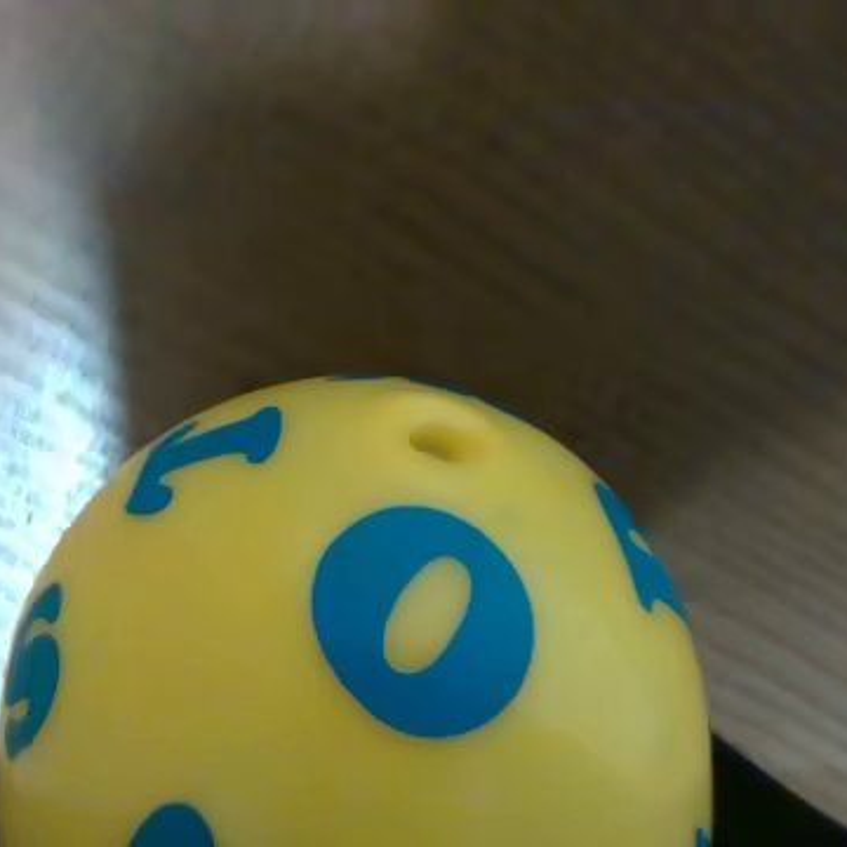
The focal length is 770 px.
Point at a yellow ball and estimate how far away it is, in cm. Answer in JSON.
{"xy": [358, 650], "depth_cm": 5.8}
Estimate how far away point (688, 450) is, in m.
0.102
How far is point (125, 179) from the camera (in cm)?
8.8
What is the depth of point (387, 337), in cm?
9.6
